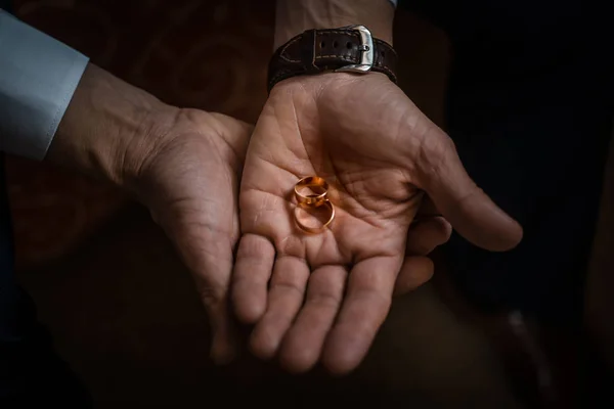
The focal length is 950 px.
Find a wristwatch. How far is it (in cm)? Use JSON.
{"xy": [332, 54], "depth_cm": 49.6}
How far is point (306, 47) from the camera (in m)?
0.504
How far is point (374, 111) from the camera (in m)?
0.465
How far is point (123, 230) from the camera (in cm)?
69.4
